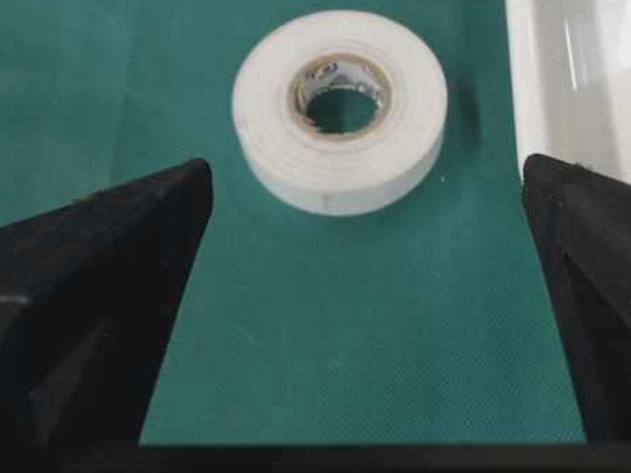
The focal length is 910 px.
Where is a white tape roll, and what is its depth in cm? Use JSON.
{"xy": [350, 172], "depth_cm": 30.2}
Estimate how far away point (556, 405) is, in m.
0.281
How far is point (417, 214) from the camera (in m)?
0.314
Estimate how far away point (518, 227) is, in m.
0.311
